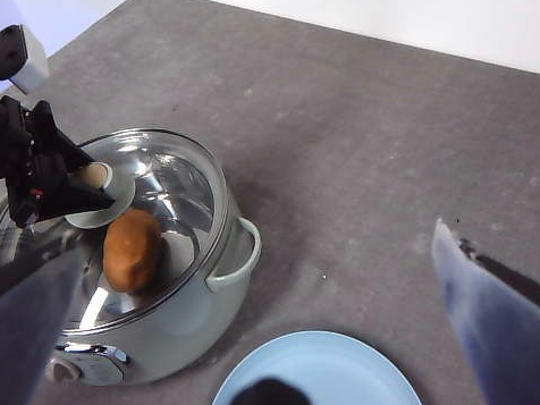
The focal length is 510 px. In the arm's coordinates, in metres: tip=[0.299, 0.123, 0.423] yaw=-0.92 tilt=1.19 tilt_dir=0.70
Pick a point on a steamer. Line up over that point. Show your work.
Steamer: at (175, 326)
Where the gripper would land: below the image
Offset right in the image ≈ -0.112 m
Offset up in the image ≈ 0.147 m
Image right, in the arm's axes = (cos(yaw), sin(yaw)) = (cos(-0.92), sin(-0.92)) = (0.606, -0.796)
Image up, in the arm's axes = (-sin(yaw), cos(yaw)) = (0.796, 0.606)
Move = offset right * image right + offset up * image up = -0.112 * (0.606, -0.796) + 0.147 * (0.796, 0.606) = (0.049, 0.178) m
Target = tip + move = (0.299, 0.123) + (0.049, 0.178) = (0.348, 0.301) m
Distance to move = sqrt(0.049^2 + 0.178^2) = 0.185 m
Lined up to begin with (within 0.02 m)? 0.185 >= 0.02, so no
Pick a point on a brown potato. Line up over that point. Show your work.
Brown potato: at (131, 250)
Where the gripper would land: below the image
Offset right in the image ≈ -0.163 m
Offset up in the image ≈ 0.222 m
Image right, in the arm's axes = (cos(yaw), sin(yaw)) = (cos(-0.92), sin(-0.92)) = (0.606, -0.796)
Image up, in the arm's axes = (-sin(yaw), cos(yaw)) = (0.796, 0.606)
Move = offset right * image right + offset up * image up = -0.163 * (0.606, -0.796) + 0.222 * (0.796, 0.606) = (0.078, 0.264) m
Target = tip + move = (0.299, 0.123) + (0.078, 0.264) = (0.377, 0.387) m
Distance to move = sqrt(0.078^2 + 0.264^2) = 0.275 m
Lined up to begin with (within 0.02 m)? 0.275 >= 0.02, so no
